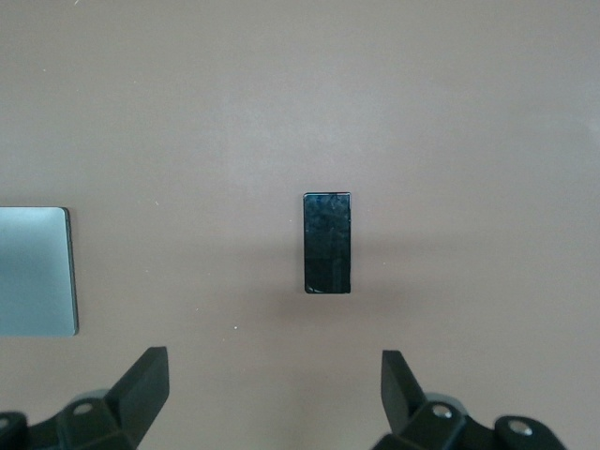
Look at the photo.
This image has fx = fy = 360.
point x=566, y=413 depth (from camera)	59.1 centimetres
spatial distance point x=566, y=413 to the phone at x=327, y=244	48.6 centimetres
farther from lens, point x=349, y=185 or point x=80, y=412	Point x=349, y=185
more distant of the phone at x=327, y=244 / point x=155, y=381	The phone at x=327, y=244
